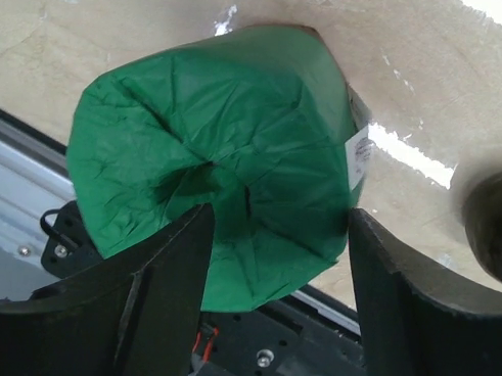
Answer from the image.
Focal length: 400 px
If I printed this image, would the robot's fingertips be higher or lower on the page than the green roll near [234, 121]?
lower
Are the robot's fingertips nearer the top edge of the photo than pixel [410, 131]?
no
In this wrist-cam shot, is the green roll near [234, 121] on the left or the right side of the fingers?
left
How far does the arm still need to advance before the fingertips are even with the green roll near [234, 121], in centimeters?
1.7 centimeters
